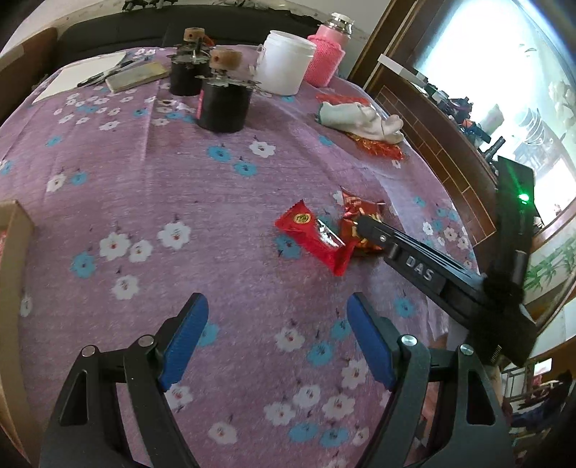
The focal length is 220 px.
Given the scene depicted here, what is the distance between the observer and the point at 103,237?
13.0 cm

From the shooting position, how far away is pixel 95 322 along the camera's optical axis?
102 mm

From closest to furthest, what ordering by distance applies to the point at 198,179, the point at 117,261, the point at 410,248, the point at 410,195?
the point at 410,248, the point at 117,261, the point at 198,179, the point at 410,195

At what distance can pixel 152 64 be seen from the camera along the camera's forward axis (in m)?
0.27

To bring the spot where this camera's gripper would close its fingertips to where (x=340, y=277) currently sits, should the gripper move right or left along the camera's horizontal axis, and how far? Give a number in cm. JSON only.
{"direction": "right", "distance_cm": 5.3}

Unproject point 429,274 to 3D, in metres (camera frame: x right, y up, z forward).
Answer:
(0.078, -0.019, 0.093)

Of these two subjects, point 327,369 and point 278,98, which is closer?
point 327,369

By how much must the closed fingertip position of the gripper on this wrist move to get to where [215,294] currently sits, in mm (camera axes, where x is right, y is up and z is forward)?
(-41, -4, 11)

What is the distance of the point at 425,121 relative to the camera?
0.72 metres

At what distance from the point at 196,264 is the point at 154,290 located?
0.04 metres

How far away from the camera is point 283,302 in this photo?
15.4 centimetres

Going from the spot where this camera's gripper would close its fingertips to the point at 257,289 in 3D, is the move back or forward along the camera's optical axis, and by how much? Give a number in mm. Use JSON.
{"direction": "forward", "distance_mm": 22}

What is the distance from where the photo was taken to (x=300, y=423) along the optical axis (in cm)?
11.0

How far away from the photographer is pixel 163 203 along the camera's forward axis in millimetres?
161

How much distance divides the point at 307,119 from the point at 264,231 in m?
0.19

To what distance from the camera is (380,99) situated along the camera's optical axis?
3.216 feet

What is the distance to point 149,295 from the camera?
12.6cm

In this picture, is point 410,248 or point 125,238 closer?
point 410,248

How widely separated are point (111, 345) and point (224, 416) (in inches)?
3.34

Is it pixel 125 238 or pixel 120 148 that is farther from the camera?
pixel 120 148

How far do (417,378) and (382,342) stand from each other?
0.076ft

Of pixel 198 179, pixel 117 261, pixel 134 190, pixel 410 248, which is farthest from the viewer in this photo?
pixel 198 179

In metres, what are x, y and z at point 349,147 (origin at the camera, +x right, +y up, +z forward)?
(0.098, 0.120, 0.272)

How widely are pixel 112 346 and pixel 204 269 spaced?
8.7cm

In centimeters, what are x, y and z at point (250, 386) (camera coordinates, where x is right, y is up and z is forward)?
(-1.7, -9.6, 11.7)

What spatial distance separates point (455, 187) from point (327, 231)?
0.83 meters

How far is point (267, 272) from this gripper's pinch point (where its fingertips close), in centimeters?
3.3
